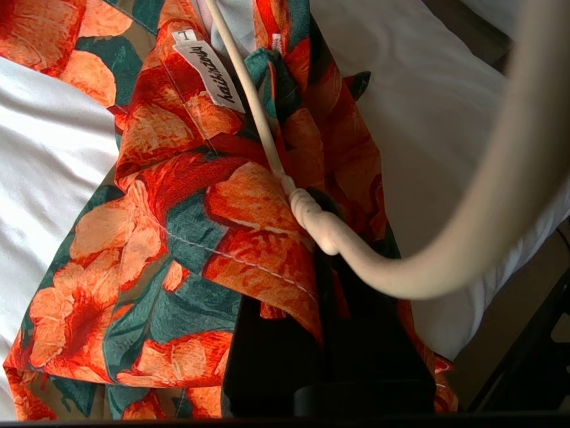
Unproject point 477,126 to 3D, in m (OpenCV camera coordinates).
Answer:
(0.198, -0.090, 0.409)

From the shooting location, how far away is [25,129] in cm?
31.6

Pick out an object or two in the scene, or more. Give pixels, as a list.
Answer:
- hanger (262, 131)

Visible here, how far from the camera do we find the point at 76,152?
0.319 metres

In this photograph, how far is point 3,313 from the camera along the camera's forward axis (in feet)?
0.903

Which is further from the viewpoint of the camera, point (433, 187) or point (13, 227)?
point (433, 187)

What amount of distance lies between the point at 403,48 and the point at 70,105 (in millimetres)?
335

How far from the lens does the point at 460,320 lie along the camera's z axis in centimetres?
36.4

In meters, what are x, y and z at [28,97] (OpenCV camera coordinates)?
(-0.224, -0.102, 0.323)

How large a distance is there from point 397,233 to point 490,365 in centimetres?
18.2

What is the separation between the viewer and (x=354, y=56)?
40.0cm

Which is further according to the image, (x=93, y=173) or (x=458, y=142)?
(x=458, y=142)

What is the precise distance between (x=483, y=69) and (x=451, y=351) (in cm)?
30.6

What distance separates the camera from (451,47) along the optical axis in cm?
43.9

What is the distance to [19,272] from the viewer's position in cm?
28.5

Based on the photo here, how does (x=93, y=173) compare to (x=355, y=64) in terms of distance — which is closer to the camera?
(x=93, y=173)

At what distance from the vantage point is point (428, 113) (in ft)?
1.308

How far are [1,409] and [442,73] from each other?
1.621 ft
